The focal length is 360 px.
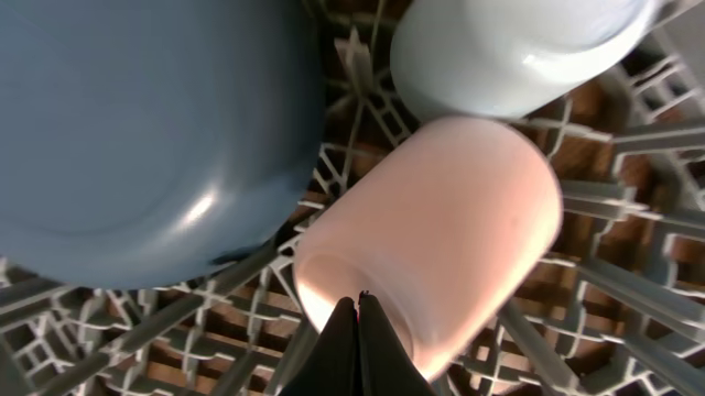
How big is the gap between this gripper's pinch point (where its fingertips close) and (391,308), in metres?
0.017

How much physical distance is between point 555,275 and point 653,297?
76 millimetres

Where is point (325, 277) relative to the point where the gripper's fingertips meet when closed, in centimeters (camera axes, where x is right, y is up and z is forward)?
(-0.7, 0.8, 2.1)

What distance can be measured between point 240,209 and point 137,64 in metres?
0.070

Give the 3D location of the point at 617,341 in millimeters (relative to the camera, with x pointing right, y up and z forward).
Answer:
(158, -85, 208)

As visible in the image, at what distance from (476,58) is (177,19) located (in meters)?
0.111

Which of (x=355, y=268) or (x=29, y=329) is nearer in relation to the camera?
(x=355, y=268)

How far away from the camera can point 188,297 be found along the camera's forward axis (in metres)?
0.217

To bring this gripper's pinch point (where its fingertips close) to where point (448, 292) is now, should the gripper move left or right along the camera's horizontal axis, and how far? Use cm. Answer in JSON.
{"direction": "right", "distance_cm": 3.1}

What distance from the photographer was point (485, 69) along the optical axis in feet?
0.401

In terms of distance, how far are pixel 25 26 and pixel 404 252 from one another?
0.541 ft

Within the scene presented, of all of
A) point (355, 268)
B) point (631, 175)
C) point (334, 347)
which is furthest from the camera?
point (631, 175)

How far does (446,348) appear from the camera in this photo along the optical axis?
0.107 meters

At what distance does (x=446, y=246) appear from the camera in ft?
0.370

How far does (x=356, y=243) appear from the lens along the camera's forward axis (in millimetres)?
113

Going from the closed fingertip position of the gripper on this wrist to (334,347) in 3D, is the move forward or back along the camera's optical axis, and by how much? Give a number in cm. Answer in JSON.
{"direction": "back", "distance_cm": 2.7}

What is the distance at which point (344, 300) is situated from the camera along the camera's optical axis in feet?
0.292

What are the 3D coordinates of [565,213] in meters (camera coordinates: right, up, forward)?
(0.135, -0.011, 0.222)

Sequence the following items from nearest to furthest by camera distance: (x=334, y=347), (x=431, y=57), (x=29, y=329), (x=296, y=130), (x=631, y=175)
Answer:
(x=334, y=347)
(x=431, y=57)
(x=296, y=130)
(x=631, y=175)
(x=29, y=329)

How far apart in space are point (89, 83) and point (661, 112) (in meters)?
0.282

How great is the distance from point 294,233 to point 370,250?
128 millimetres

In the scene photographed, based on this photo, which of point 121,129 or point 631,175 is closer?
point 121,129

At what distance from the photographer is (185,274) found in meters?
0.171

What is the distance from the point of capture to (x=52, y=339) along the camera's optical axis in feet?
0.828

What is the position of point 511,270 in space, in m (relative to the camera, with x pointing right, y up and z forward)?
(0.056, -0.025, 0.122)

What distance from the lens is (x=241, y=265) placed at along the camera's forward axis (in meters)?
0.182

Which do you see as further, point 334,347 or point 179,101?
point 179,101
